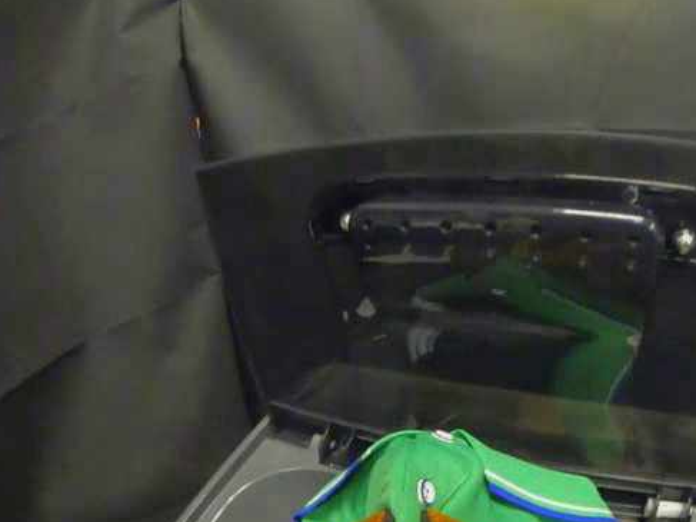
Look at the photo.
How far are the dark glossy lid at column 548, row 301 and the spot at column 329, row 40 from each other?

60.3 centimeters.

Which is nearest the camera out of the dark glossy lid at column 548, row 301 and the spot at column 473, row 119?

The dark glossy lid at column 548, row 301.

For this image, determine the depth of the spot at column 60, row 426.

56.7 centimeters.

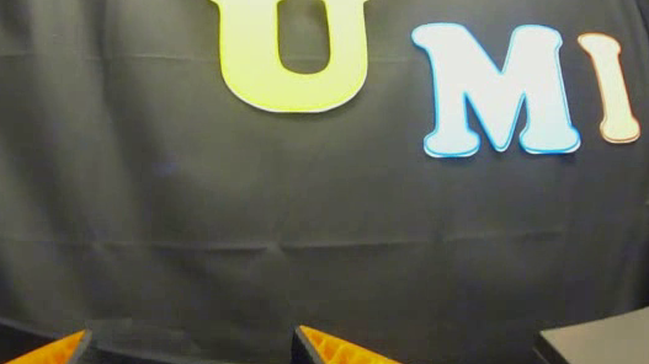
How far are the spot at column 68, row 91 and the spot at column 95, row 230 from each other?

29.4 centimeters.

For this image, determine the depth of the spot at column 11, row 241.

53.0 centimeters.

